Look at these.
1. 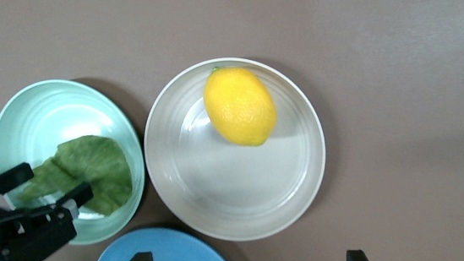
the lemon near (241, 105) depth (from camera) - 302 mm
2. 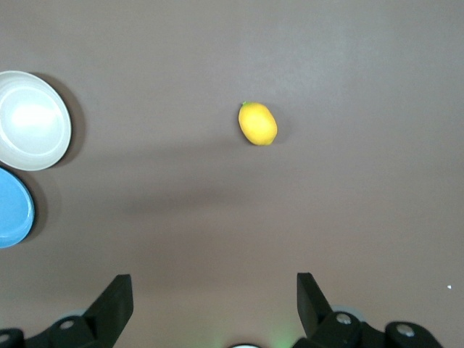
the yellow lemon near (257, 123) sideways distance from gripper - 58 mm to the right
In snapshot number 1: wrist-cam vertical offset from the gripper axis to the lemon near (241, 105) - 72 mm up
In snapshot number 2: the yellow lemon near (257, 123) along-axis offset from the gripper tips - 367 mm
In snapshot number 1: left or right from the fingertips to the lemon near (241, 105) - left
